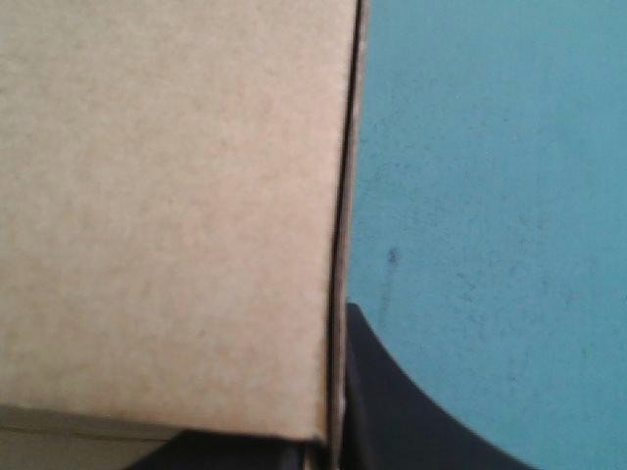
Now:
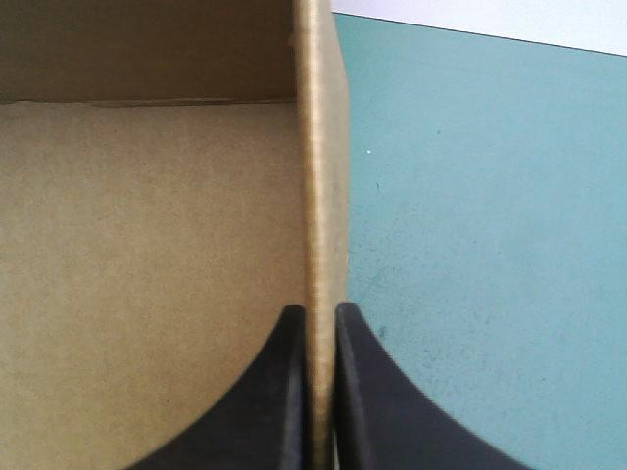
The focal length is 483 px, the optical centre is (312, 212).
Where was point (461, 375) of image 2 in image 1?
[516, 305]
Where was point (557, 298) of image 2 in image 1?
[626, 185]
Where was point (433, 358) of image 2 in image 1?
[472, 286]
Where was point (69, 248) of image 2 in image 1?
out of view
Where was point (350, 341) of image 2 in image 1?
on the gripper
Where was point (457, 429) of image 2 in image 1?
on the gripper
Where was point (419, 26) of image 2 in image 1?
out of view
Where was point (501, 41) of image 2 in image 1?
out of view
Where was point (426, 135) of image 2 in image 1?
out of view
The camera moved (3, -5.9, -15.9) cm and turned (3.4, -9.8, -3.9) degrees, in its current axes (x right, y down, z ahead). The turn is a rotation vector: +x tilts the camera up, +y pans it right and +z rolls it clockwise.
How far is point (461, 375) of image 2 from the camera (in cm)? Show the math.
Match in image 1: (516, 305)
Lens distortion: small
Corrected for the turn = (516, 305) rotated by (-3.4, 9.8, 3.9) degrees = (617, 364)
Disparity in x = 617 - 461 = 156 px
Pixels from centre = 617 - 312 = 305 px
Depth = (focal length * move right - pixels from centre * move ahead) / disparity = (483 * 3 - 305 * (-15.9)) / 156 = (1449 - (-4849.5)) / 156 = 6298.5 / 156 = 40.4 cm
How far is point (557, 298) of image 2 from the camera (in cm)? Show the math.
Match in image 1: (626, 185)
Lens distortion: small
Corrected for the turn = (626, 185) rotated by (-3.4, 9.8, 3.9) degrees = (760, 239)
Disparity in x = 760 - 557 = 203 px
Pixels from centre = 760 - 312 = 448 px
Depth = (focal length * move right - pixels from centre * move ahead) / disparity = (483 * 3 - 448 * (-15.9)) / 203 = (1449 - (-7123.2)) / 203 = 8572.2 / 203 = 42.2 cm
